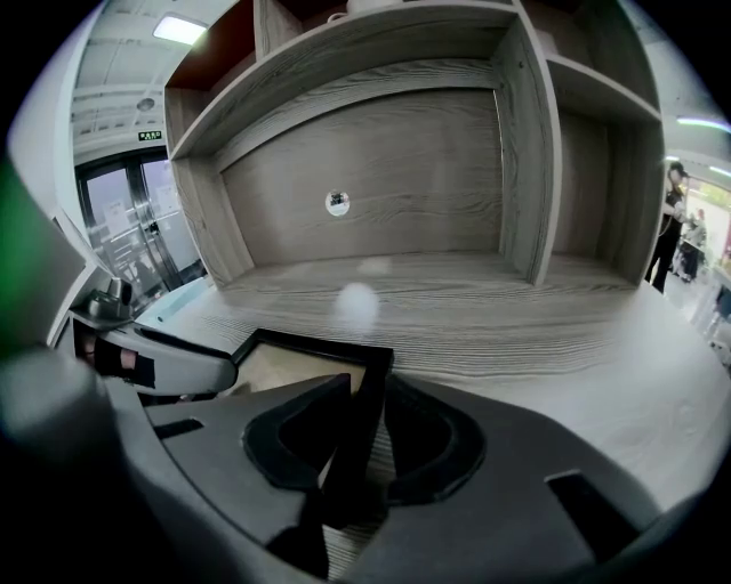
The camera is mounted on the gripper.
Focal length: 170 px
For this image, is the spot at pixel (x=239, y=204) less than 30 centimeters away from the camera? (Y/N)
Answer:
N
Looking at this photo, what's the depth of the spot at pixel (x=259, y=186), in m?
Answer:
0.319 meters
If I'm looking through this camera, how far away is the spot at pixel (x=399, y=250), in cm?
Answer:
32.7 centimeters
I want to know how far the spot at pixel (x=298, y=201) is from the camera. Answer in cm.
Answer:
32.3 centimeters
